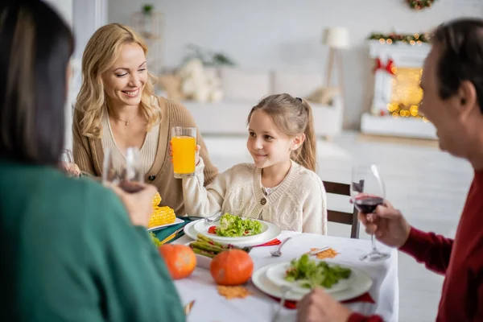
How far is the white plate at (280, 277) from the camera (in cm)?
127.2
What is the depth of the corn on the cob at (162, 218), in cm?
177.3
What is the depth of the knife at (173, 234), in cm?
167.6
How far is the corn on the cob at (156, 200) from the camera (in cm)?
183.6
